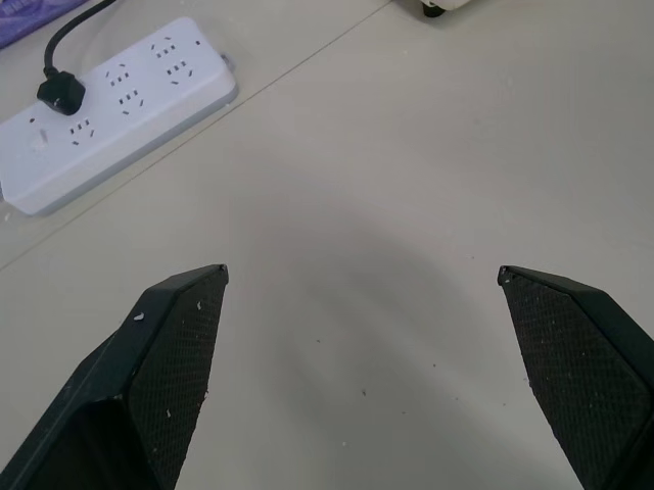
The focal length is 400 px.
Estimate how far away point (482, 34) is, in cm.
27.6
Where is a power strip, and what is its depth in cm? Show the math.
Position in the image: (113, 107)
Endpoints: (83, 78), (133, 162)
Apparent span = √((133 - 83)² + (162 - 78)²) = 98 px
Actual span ≈ 7.8 cm
Depth = focal length × actual span / apparent span = 400 × 7.8 / 98 = 31.8 cm
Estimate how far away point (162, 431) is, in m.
0.065
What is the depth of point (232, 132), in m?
0.297
